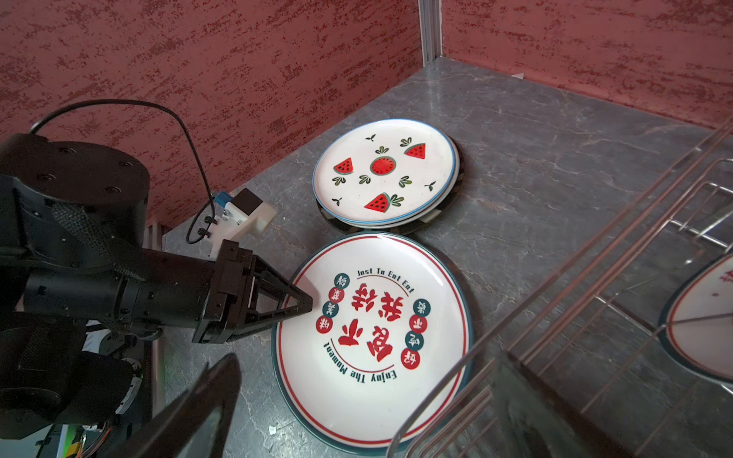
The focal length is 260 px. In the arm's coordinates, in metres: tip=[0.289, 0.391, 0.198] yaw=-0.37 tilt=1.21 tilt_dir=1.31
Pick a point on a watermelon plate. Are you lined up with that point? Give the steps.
Watermelon plate: at (383, 169)
Spot straight below the gripper: (413, 422)
Error right in the picture ~ -0.002 m
Error up in the picture ~ 0.290 m
Picture right, in the arm's axes = (cos(yaw), sin(yaw)) = (cos(-0.37), sin(-0.37)) = (0.932, -0.362)
Picture up, in the arm's axes = (-sin(yaw), cos(yaw)) = (0.362, 0.932)
Move = error right * picture right + error up * picture up = -0.002 * (0.932, -0.362) + 0.290 * (0.362, 0.932) = (0.103, 0.271) m
New position = tip + move = (0.289, 0.391) + (0.103, 0.271) = (0.392, 0.662) m
Length of the move = sqrt(0.103**2 + 0.271**2) = 0.290 m
Lined up (within 0.02 m)? 0.290 >= 0.02, so no
